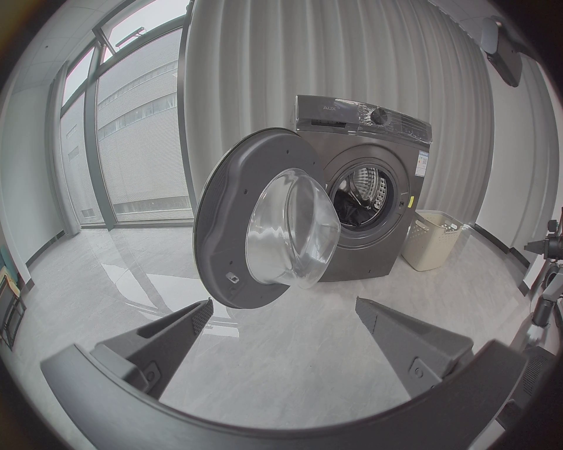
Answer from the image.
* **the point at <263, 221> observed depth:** 0.26 metres
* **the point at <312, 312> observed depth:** 0.63 metres
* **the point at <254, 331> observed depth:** 0.55 metres
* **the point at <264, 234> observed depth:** 0.27 metres
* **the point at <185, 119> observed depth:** 0.79 metres
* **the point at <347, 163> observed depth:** 0.50 metres
